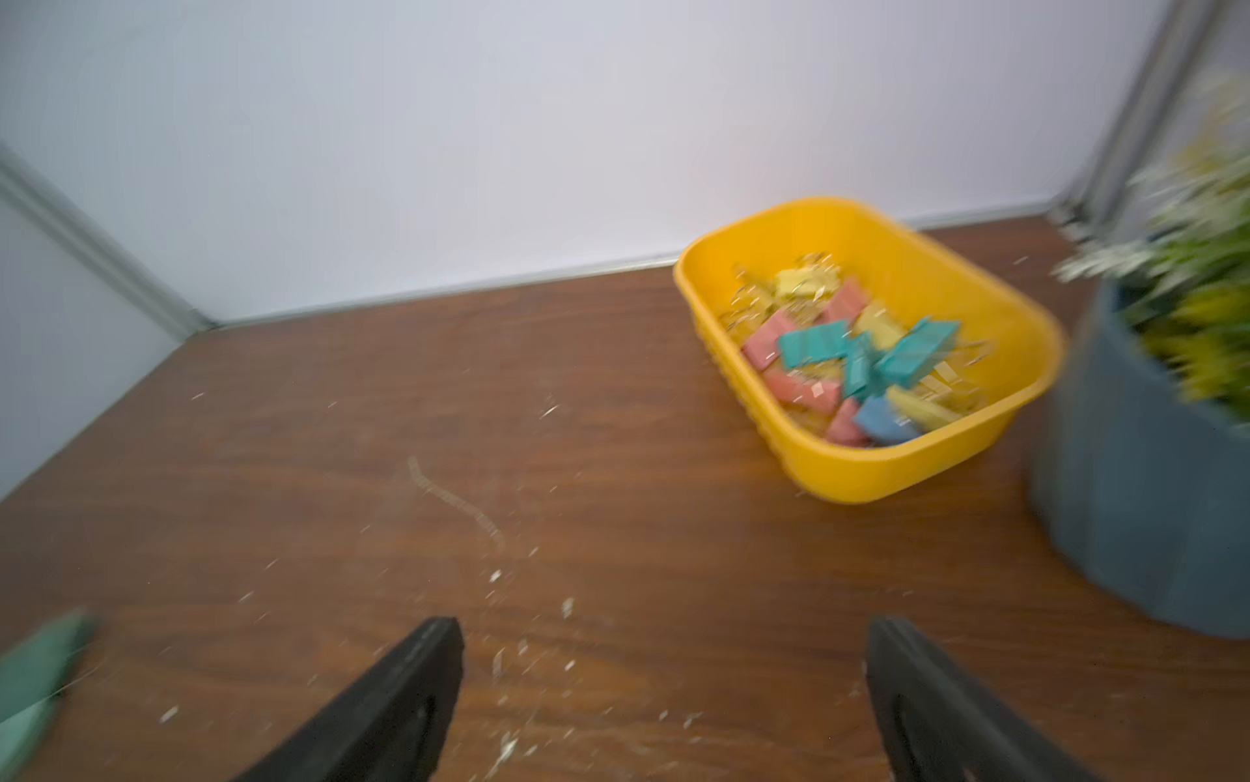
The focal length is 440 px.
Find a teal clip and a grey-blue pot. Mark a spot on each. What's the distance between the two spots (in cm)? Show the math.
Teal clip: pixel (809, 346), depth: about 32.3 cm
Grey-blue pot: pixel (1139, 487), depth: about 16.7 cm
Offset across the image: about 9.4 cm
Depth offset = 32.3 - 16.7 = 15.6 cm
Total distance = sqrt(offset across the image^2 + depth offset^2) = sqrt(9.4^2 + 15.6^2) = 18.2 cm
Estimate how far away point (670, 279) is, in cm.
47.9
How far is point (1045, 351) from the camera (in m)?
0.228
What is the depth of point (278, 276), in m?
0.583
